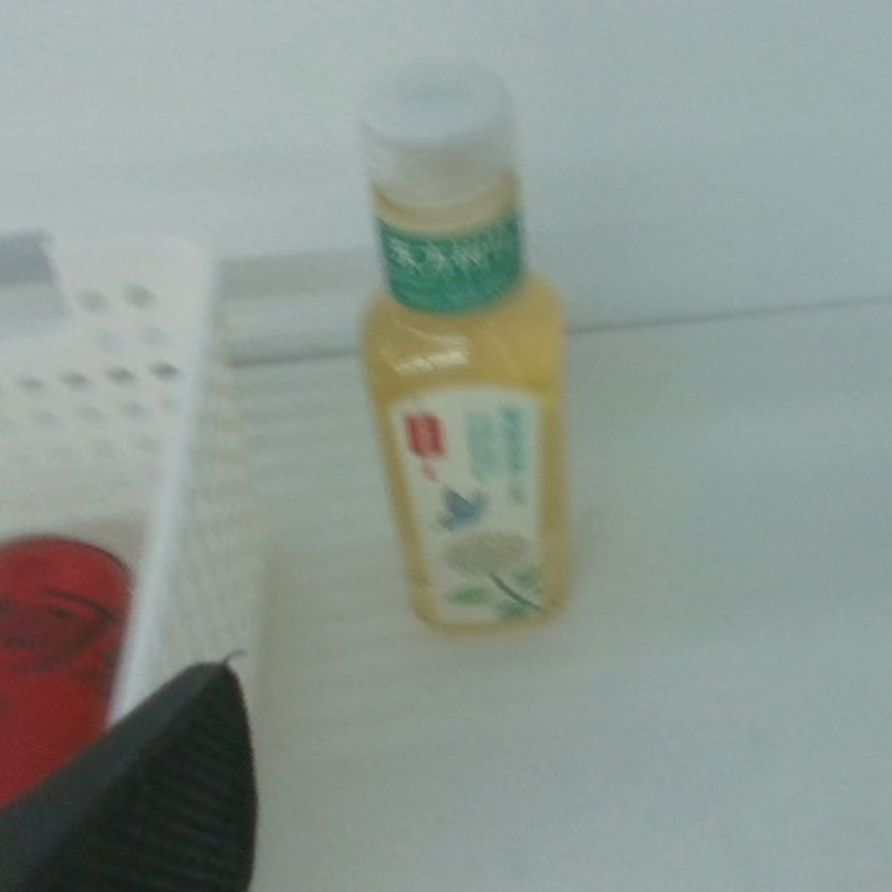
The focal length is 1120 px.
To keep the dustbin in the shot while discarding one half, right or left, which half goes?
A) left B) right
B
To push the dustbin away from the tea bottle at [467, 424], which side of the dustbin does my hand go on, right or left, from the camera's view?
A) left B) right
B
